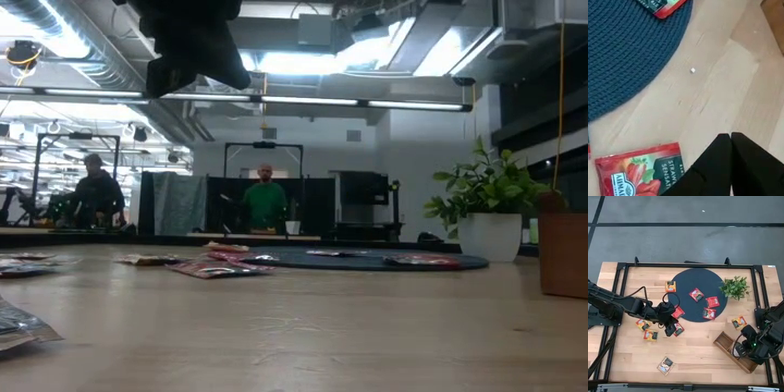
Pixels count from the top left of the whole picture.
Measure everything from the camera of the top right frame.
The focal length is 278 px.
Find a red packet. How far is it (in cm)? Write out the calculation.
Position in the image: (640, 174)
Endpoints: (600, 184), (683, 167)
Span in pixels = √((683 - 600)² + (184 - 167)²) = 85 px
True span ≈ 7.4 cm
Depth = focal length · true span / span in pixels = 278 · 7.4 / 85 = 24.2 cm
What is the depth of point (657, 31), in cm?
29.7
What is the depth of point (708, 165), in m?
0.076
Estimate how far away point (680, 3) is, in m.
0.313
